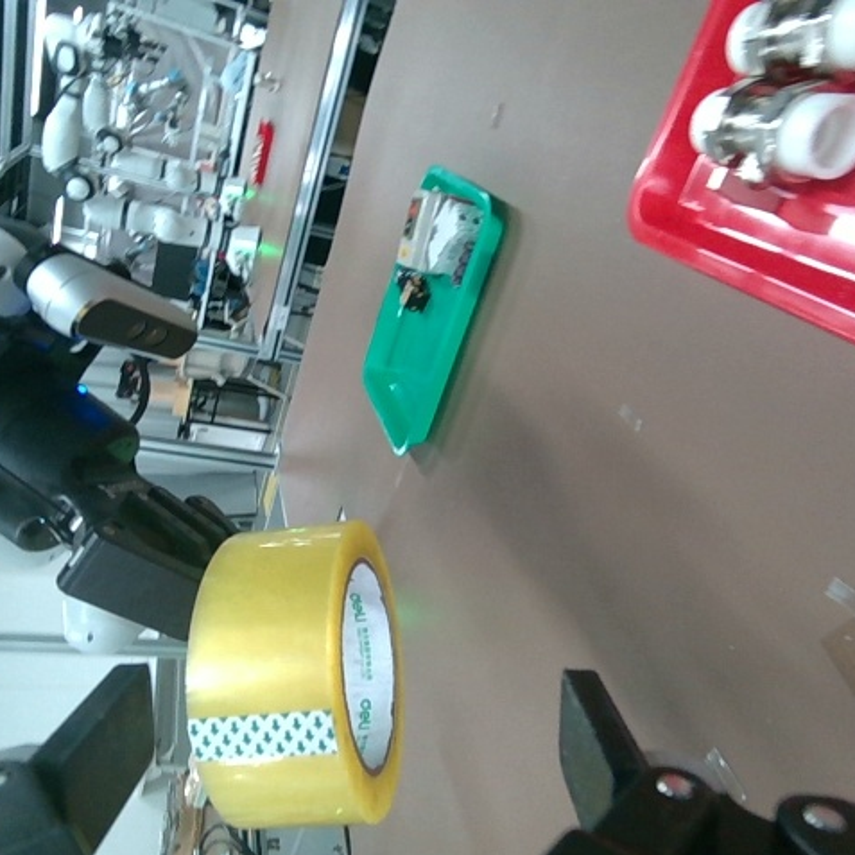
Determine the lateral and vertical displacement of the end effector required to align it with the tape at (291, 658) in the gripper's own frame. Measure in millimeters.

Left: 29 mm / down: 26 mm.

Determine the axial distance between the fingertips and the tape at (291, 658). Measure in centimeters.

About 7 cm.

